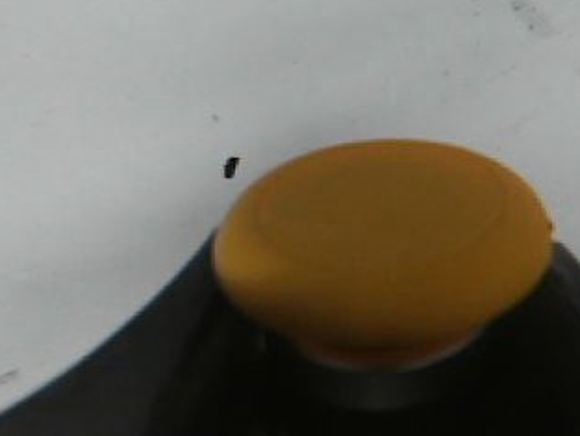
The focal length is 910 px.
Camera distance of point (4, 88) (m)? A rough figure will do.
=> Depth: 0.25 meters.
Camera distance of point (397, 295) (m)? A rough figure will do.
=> Depth: 0.09 meters.
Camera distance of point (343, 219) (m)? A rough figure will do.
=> Depth: 0.10 meters.
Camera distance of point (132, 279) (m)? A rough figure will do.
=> Depth: 0.25 meters.
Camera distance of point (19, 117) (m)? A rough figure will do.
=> Depth: 0.25 meters.
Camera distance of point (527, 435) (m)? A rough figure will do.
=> Depth: 0.10 meters.
